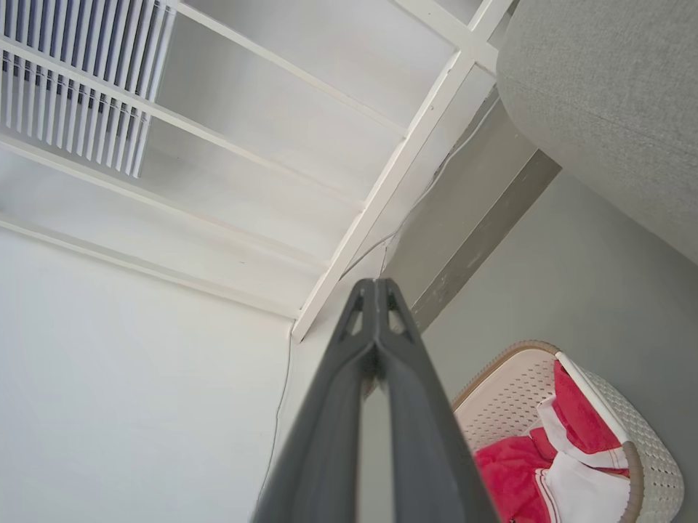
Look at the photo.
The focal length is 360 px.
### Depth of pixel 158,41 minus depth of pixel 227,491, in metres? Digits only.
-0.275

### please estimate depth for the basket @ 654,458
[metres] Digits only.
0.310

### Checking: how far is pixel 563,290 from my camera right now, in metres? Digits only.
0.559

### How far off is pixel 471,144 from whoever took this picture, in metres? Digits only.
0.855

